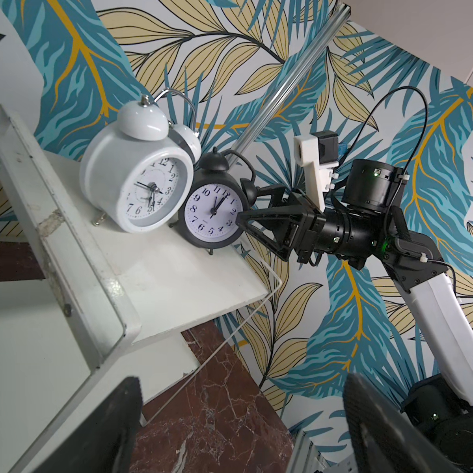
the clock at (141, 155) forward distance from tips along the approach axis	13.6 cm.
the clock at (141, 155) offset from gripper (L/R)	7.4 cm to the left.
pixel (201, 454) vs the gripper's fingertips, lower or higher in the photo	Lower.
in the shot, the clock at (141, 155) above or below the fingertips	Above.
